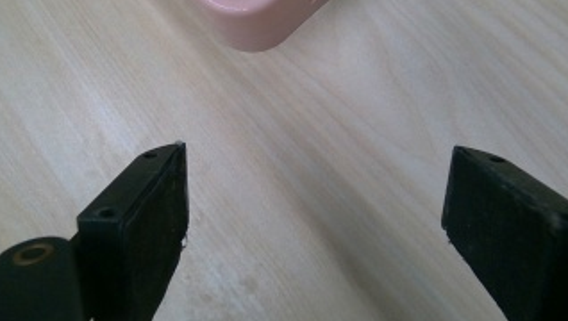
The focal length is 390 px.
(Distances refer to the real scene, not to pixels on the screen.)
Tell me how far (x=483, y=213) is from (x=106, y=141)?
5.98 inches

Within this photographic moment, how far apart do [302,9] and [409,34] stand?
47 millimetres

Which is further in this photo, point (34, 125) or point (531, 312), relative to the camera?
point (34, 125)

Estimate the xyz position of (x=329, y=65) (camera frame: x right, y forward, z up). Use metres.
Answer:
(0.020, 0.165, 0.041)

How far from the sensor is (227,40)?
16.2 centimetres

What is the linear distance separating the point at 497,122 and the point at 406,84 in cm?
3.9

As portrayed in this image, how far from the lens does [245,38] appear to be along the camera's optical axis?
0.156 m

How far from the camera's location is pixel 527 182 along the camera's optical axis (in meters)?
0.077

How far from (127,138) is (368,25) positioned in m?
0.117

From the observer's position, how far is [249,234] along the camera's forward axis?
0.164 m

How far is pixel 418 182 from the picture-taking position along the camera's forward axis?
159 millimetres

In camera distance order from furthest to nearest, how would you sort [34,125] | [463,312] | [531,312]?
[34,125] > [463,312] > [531,312]

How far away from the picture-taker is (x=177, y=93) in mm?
171

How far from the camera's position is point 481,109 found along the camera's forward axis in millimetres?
158

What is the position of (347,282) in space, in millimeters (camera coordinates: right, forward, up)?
(25, 159, -49)

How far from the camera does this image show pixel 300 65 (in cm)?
16.6

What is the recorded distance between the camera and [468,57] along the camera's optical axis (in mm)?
160

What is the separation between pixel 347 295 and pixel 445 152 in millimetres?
70

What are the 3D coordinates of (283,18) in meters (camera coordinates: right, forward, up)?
(0.000, 0.151, 0.056)

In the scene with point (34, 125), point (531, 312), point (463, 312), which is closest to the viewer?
point (531, 312)

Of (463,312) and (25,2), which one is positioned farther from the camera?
(25,2)

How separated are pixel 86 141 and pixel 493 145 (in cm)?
17.4
